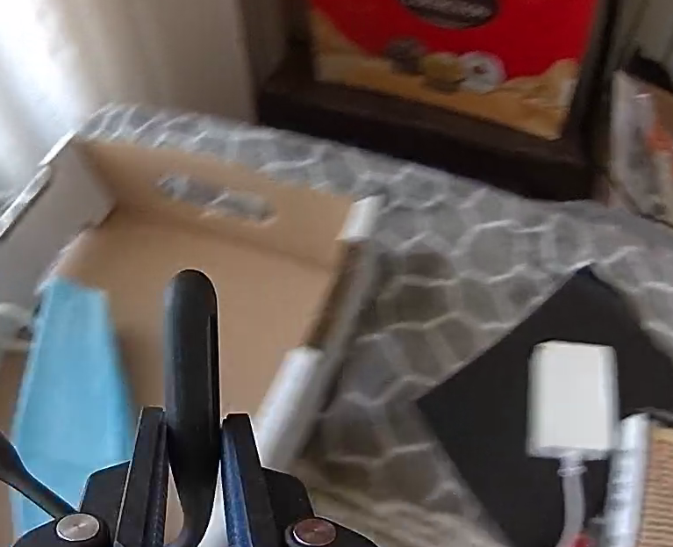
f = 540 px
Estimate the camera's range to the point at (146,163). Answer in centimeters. Roughly 27.5 centimeters from the viewpoint.
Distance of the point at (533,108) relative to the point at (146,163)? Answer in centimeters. approx 50.5 centimeters
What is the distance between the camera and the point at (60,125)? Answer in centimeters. Looks like 42.9 centimeters.
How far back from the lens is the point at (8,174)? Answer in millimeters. About 456 millimeters from the camera.
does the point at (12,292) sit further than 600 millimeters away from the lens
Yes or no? no
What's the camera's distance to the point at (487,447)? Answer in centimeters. Around 23.7 centimeters.
